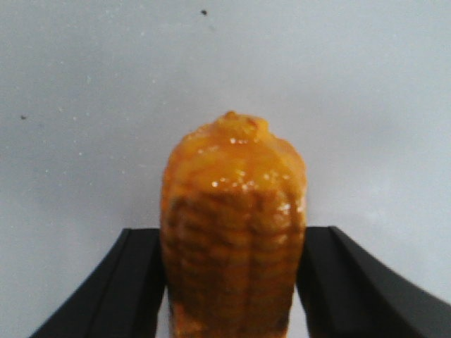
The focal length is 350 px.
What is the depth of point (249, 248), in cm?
8.9
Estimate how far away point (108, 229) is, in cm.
13.3
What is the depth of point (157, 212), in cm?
13.1
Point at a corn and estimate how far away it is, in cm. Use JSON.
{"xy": [234, 189], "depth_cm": 8.6}
